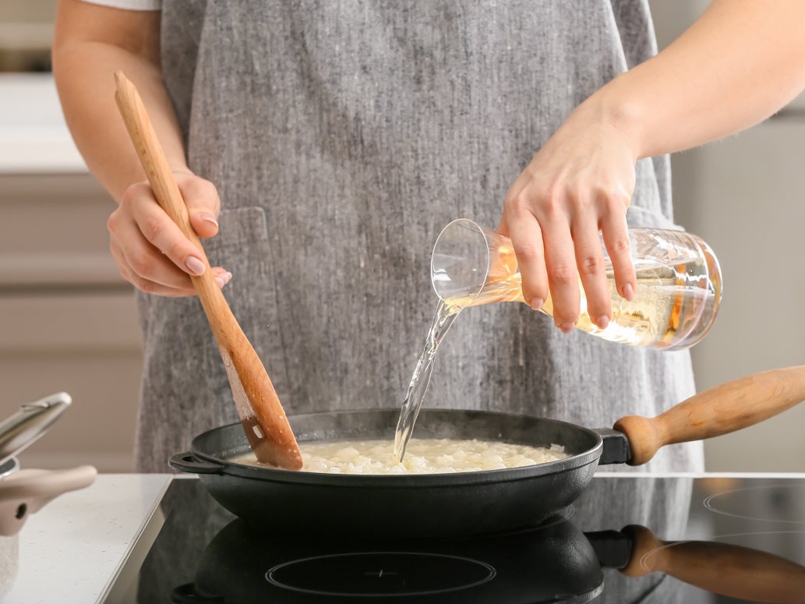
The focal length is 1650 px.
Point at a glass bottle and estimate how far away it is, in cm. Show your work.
Position in the image: (633, 323)
Edge pixels: (431, 263), (720, 297)
Apparent size = √((720 - 431)² + (297 - 263)²) = 291 px
Real size ≈ 20.2 cm
Depth = focal length × real size / apparent size = 1650 × 20.2 / 291 = 114.5 cm
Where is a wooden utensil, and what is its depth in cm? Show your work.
Position in the image: (212, 302)
Edge pixels: (117, 72), (285, 468)
Apparent size = √((285 - 117)² + (468 - 72)²) = 430 px
Real size ≈ 28.7 cm
Depth = focal length × real size / apparent size = 1650 × 28.7 / 430 = 110.1 cm
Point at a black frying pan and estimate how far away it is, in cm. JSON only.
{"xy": [468, 487], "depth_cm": 96.4}
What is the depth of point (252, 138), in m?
1.350
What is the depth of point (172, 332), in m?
1.373
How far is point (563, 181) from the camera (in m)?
1.064
